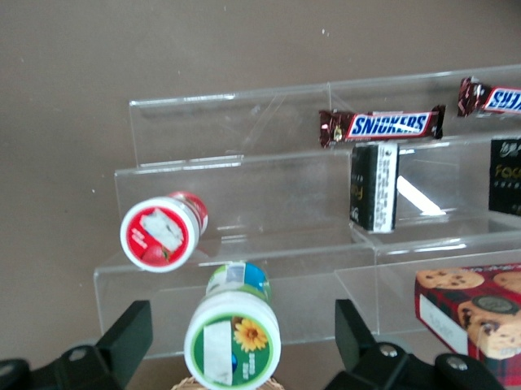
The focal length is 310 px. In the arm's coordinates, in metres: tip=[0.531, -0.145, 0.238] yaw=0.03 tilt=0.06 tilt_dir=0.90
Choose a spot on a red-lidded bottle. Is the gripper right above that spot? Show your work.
Red-lidded bottle: pixel (161, 233)
Going straight down, the gripper lands at: (250, 221)
Error right in the image ≈ -0.062 m
Error up in the image ≈ 0.021 m (as if seen from straight overhead; perspective puts the point's pixel below the landing spot)
Image right, in the arm's axes = (cos(yaw), sin(yaw)) = (cos(0.03), sin(0.03)) = (1.000, 0.030)
Image up, in the arm's axes = (-sin(yaw), cos(yaw)) = (-0.030, 1.000)
Move = error right * image right + error up * image up = -0.062 * (1.000, 0.030) + 0.021 * (-0.030, 1.000) = (-0.063, 0.019) m
Target = tip + move = (0.531, -0.145) + (-0.063, 0.019) = (0.468, -0.126) m
Distance to move = sqrt((-0.063)^2 + 0.019^2) = 0.066 m
Lined up (within 0.02 m)? 0.066 >= 0.02, so no
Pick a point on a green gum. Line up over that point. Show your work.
Green gum: pixel (234, 333)
Going straight down, the gripper lands at: (250, 221)
Error right in the image ≈ -0.008 m
Error up in the image ≈ -0.025 m
Image right, in the arm's axes = (cos(yaw), sin(yaw)) = (cos(0.03), sin(0.03)) = (1.000, 0.030)
Image up, in the arm's axes = (-sin(yaw), cos(yaw)) = (-0.030, 1.000)
Move = error right * image right + error up * image up = -0.008 * (1.000, 0.030) + (-0.025) * (-0.030, 1.000) = (-0.007, -0.025) m
Target = tip + move = (0.531, -0.145) + (-0.007, -0.025) = (0.524, -0.170) m
Distance to move = sqrt((-0.007)^2 + (-0.025)^2) = 0.026 m
Lined up to begin with (within 0.02 m)? 0.026 >= 0.02, so no
